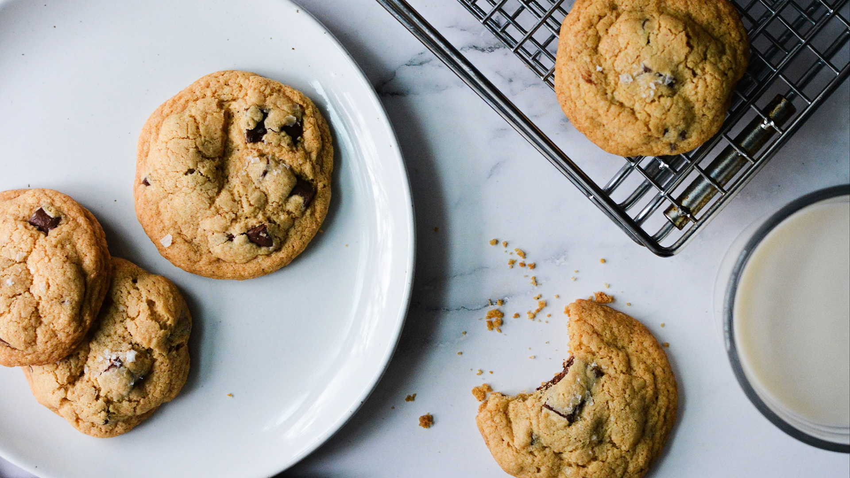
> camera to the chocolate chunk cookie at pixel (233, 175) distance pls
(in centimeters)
Looks like 25.3 cm.
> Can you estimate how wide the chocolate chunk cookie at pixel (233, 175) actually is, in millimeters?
I'd say 81 mm.
